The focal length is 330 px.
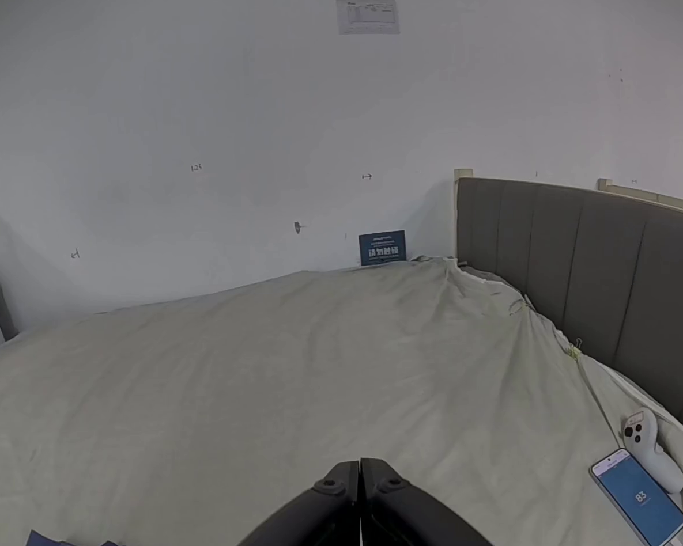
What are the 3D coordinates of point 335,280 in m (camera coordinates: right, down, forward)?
(-0.019, 0.025, 1.079)

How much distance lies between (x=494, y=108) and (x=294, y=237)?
0.944 meters

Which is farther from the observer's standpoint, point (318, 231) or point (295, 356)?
point (318, 231)

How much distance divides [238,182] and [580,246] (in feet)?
3.489

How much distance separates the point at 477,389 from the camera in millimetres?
464

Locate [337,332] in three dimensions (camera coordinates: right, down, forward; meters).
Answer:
(-0.009, 0.131, 0.712)

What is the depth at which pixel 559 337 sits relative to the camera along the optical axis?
516mm

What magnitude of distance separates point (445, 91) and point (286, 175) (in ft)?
2.217

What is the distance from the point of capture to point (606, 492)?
240 mm

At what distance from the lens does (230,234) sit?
3.875 feet

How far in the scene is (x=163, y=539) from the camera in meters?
0.271

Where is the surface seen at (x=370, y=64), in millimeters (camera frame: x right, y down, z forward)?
(90, -767, 1055)

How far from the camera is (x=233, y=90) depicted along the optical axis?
1.036 meters

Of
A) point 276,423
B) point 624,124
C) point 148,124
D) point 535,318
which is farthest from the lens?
point 624,124

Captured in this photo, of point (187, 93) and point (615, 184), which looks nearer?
point (187, 93)

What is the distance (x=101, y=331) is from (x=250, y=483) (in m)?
0.893

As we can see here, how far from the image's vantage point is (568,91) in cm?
111.0

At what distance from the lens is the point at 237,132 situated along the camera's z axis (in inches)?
42.63

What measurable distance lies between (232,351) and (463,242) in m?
0.823

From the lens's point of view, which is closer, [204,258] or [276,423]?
[276,423]

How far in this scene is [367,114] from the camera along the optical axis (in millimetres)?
1111

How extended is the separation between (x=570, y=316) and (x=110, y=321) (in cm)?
137.9

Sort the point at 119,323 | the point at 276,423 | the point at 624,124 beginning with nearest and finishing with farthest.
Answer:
the point at 276,423, the point at 119,323, the point at 624,124
